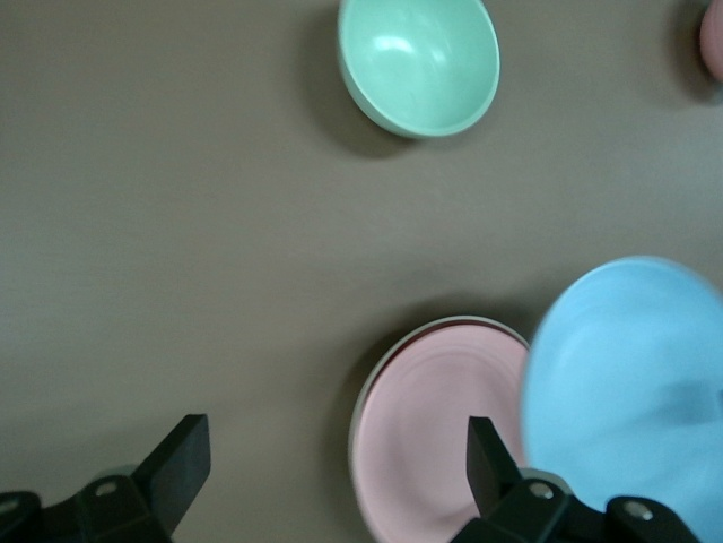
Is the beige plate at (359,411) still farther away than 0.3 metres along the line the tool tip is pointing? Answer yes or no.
No.
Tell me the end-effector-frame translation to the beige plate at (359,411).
Right 0.006 metres, down 0.056 metres, forward 0.167 metres.
